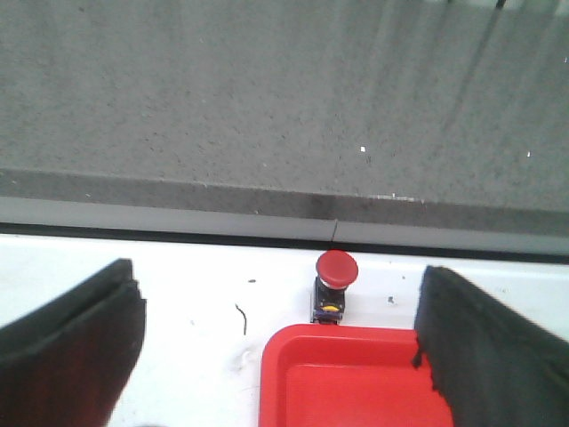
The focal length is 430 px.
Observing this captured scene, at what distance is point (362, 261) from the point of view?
1.642 feet

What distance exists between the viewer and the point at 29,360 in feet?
0.22

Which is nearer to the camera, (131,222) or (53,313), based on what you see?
(53,313)

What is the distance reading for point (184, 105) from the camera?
20.72 inches

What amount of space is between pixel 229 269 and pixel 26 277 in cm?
20.2

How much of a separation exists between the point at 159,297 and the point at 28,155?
19.0 cm

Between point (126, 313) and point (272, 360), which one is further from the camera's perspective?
point (272, 360)

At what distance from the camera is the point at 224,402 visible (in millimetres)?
370

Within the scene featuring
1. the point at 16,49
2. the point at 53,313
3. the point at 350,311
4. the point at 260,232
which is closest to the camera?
the point at 53,313

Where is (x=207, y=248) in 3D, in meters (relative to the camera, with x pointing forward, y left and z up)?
(0.491, 0.087, -0.062)

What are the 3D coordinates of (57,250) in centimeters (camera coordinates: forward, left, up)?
(46.9, 24.3, -6.0)

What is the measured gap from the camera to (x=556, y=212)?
454 mm

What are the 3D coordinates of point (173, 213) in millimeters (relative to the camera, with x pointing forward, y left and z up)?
(463, 118, -20)

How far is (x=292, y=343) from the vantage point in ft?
1.26

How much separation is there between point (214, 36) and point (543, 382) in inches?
27.28

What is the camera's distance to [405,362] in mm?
403

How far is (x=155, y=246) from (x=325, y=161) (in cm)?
21.1

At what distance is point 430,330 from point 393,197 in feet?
1.14

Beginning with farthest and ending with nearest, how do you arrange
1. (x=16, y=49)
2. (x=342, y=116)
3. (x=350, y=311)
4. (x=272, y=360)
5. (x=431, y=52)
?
(x=431, y=52), (x=16, y=49), (x=342, y=116), (x=350, y=311), (x=272, y=360)

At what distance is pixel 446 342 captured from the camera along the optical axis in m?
0.10

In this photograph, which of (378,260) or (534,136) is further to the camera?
(534,136)

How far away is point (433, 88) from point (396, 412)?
0.44 metres

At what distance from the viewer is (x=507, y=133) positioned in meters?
0.56
